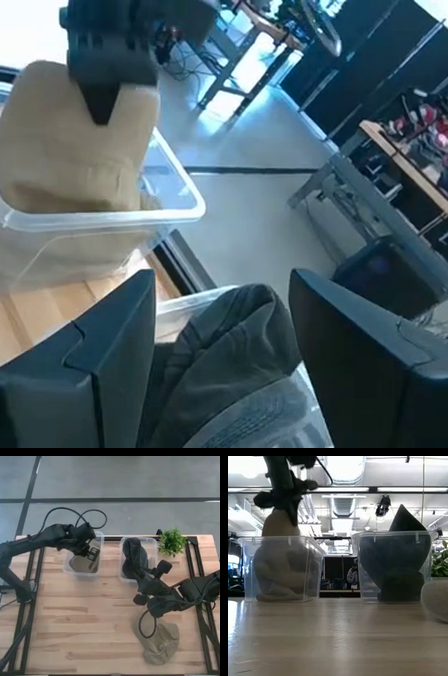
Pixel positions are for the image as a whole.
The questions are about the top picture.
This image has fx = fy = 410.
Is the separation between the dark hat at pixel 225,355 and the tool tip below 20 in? Yes
